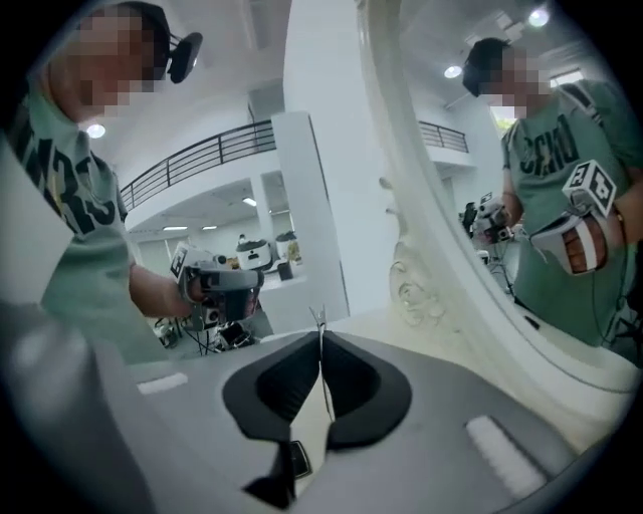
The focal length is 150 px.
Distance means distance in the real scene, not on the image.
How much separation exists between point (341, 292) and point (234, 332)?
1.331 m

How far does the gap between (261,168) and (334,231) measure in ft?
8.482

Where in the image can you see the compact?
(299, 459)

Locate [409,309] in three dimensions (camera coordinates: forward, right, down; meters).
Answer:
(0.268, 0.175, 0.108)

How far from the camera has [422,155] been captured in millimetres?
182

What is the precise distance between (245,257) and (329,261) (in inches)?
63.53

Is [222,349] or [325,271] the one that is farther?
[222,349]

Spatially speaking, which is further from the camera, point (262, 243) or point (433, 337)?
point (262, 243)

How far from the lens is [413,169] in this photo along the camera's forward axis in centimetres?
19.2

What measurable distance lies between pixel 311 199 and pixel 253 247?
1.563 metres

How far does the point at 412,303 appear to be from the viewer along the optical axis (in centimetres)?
25.5

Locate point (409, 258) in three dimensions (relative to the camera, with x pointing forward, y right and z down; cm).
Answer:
(24.1, 15.2, 0.5)

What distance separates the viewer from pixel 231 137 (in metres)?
2.433

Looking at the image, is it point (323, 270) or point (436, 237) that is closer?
point (436, 237)

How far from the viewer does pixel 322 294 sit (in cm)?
101.9

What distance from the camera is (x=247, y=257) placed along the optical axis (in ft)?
6.879

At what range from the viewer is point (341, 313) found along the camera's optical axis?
107.7 cm

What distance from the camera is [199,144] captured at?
2.186 m
